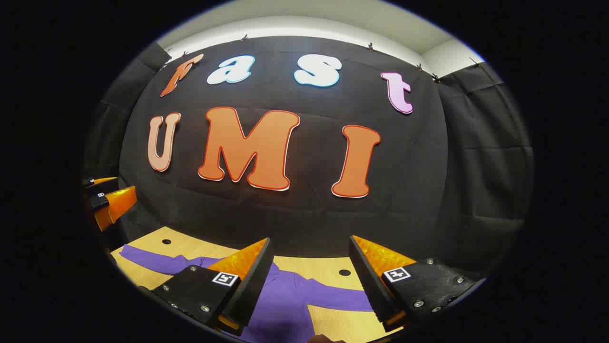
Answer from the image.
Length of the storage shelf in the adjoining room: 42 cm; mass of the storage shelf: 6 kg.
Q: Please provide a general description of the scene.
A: A wide-angle view shows a purple garment lying on a light wooden table, with two black and orange gripper fingers in the foreground. Behind the table, large decorative letters spelling "Fast UMI" are mounted on a dark backdrop. Part of another orange and black object is visible at the left edge.
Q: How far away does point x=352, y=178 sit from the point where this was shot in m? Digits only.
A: 0.541
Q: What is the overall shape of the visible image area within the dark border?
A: Roughly oval
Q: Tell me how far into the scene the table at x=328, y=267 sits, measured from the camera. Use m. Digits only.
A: 0.556
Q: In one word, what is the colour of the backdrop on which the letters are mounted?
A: Black
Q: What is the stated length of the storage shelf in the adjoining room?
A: The stated length of the storage shelf is 42 cm.
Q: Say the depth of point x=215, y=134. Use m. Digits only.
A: 0.451
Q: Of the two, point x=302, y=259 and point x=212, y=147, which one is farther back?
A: point x=302, y=259
